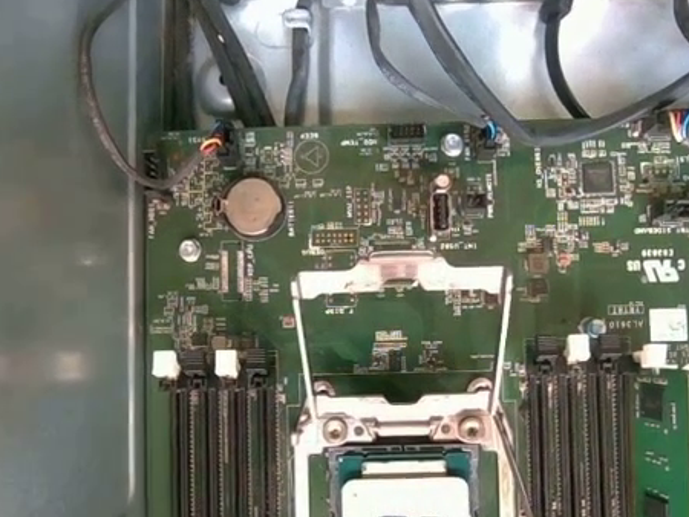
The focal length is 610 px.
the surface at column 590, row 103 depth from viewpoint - 231 millimetres.
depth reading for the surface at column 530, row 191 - 215 millimetres.
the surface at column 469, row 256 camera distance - 214 millimetres.
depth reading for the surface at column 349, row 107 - 240 millimetres.
